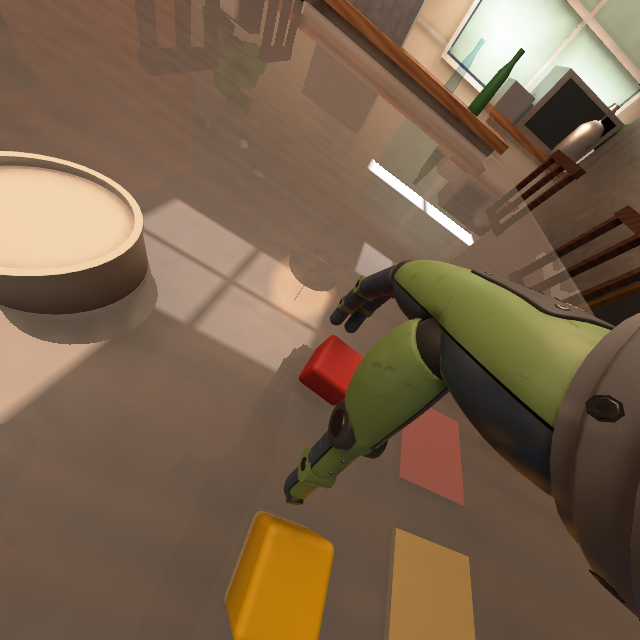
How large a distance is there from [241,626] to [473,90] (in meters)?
4.880

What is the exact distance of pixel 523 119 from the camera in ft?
6.318

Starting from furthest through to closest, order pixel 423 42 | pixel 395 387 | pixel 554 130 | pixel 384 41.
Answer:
pixel 423 42
pixel 554 130
pixel 384 41
pixel 395 387

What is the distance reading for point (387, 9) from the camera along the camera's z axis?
1.441 m

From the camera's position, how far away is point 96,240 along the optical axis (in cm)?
16.2

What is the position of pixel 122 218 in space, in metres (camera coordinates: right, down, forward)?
(-0.155, -0.079, 0.178)

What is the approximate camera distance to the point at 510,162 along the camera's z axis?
2073 mm

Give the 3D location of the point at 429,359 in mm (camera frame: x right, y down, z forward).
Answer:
(35, 13, 74)

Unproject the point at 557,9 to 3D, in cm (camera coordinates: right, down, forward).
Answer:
(257.1, -336.2, 246.6)

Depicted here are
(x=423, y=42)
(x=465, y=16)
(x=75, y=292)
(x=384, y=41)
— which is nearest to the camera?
(x=75, y=292)

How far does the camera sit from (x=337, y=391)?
0.671 feet

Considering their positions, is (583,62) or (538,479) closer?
(538,479)

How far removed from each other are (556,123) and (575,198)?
0.752 meters

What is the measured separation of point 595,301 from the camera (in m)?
1.255

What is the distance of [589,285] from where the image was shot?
1323mm

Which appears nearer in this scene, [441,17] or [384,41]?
[384,41]

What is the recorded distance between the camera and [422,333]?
3.02 inches

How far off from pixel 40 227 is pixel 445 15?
185.45 inches

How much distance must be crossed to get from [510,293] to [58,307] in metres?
0.259

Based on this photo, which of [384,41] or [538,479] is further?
[384,41]

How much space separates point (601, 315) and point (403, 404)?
2070 millimetres

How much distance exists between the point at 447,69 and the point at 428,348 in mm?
4726

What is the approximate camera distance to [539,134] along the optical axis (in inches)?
76.73
